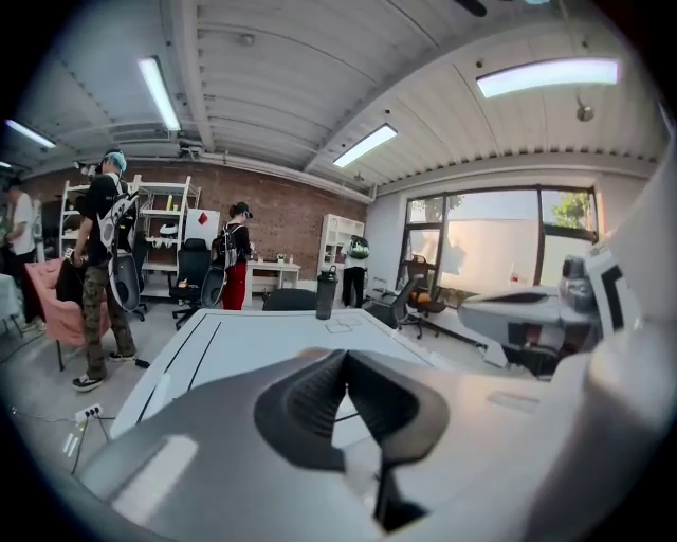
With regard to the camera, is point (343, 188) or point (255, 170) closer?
point (255, 170)

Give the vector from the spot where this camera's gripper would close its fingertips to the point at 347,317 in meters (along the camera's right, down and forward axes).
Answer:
(0.016, 0.177, 0.634)

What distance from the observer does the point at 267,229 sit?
116.34 inches

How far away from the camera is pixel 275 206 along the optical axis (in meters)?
2.965

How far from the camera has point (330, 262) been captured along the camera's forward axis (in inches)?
140.43

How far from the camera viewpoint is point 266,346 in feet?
1.386

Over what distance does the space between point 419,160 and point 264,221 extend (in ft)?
10.096

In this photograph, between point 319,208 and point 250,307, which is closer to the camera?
point 250,307

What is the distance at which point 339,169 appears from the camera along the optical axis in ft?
10.048

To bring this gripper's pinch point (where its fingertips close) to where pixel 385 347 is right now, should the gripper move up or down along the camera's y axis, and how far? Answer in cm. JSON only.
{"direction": "down", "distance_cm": 21.7}

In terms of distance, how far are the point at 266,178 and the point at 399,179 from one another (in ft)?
9.193

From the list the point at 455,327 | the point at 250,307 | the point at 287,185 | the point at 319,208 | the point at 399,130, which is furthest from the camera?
the point at 319,208

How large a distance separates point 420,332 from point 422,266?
1092 mm

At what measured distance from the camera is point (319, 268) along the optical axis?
348.4cm

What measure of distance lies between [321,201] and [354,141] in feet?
5.217

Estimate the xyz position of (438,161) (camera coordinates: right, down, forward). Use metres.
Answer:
(1.631, -1.834, 2.157)

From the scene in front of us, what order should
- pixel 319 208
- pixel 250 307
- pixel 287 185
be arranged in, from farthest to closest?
1. pixel 319 208
2. pixel 287 185
3. pixel 250 307

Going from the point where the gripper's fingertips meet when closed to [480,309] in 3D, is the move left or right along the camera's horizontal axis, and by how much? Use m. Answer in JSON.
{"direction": "right", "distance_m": 0.118}

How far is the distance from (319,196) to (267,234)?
145.7cm

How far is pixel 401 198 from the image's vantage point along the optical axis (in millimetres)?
3216

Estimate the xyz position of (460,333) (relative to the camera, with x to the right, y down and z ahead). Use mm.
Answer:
(1847, 1018, 2052)

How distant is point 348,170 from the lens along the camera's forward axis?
3.068m

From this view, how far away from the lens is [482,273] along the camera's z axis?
208.3 cm

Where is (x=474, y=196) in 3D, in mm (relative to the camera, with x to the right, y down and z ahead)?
(2303, -1272, 2162)

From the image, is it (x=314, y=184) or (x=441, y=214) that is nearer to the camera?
(x=441, y=214)

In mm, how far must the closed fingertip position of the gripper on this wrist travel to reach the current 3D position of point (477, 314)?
118

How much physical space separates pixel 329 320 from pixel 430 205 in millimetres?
3305
